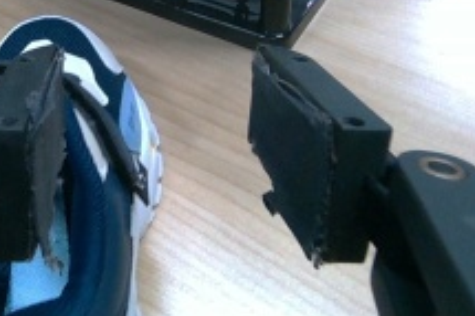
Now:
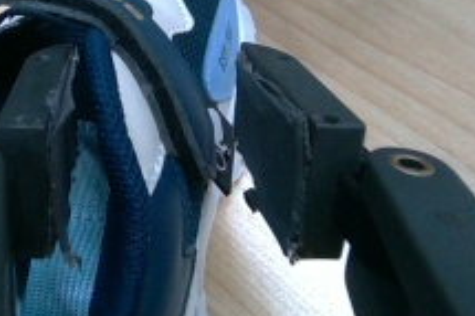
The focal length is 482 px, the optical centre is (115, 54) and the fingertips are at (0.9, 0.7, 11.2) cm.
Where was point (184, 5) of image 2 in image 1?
[100, 89]
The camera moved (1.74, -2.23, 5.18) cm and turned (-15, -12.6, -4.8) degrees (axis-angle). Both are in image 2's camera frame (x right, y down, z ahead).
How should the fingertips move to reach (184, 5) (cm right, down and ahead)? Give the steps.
In image 1: (100, 89)
Lens distortion: small
Without the rotation = (100, 89) rotated by (15, 12.6, 4.8) degrees = (211, -36)
Shift in y = -36 - 5 = -41 px
Pixels from centre = -36 - 54 = -90 px
Depth = (focal length · move down - pixels from centre · move ahead) / shift = (482 · (-2.23) - (-90) · 5.18) / (-41) = (-1074.86 - (-466.2)) / (-41) = -608.66 / (-41) = 14.8 cm
Right of the camera = (x - centre x) · depth / focal length = (184 - 115) · 14.8 / 482 = 2.1 cm
Down from the camera = (y - centre y) · depth / focal length = (5 - 54) · 14.8 / 482 = -1.5 cm
From the fingertips = (right, down, depth) - fingertips = (2.1, -1.5, 14.8) - (0.9, 0.7, 11.2) = (1.2, -2.2, 3.6) cm
Between the fingers? no
